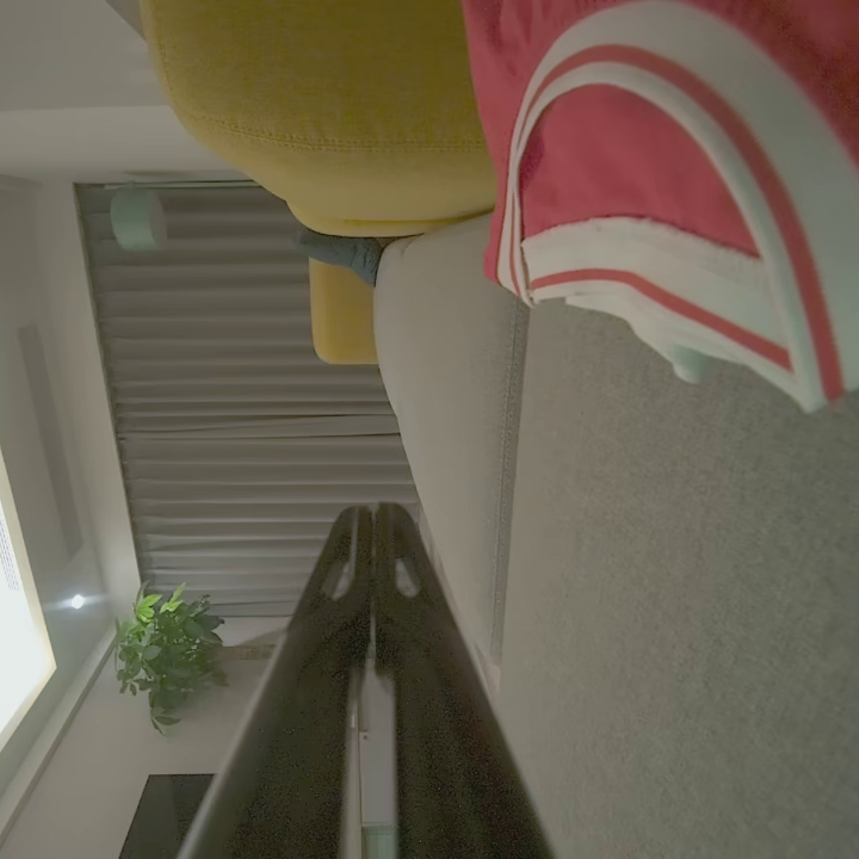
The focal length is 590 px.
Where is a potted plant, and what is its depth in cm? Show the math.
Position in the image: (168, 646)
Edge pixels: (121, 688), (211, 615)
Span in the image = √((211 − 121)² + (688 − 615)²) = 116 px
True span ≈ 74.5 cm
Depth = focal length × true span ÷ span in the image = 590 × 74.5 ÷ 116 = 378.9 cm
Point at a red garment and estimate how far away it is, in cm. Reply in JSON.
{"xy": [778, 159], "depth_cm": 10.7}
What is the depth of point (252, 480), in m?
4.038
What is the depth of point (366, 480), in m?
4.060
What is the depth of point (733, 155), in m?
0.111
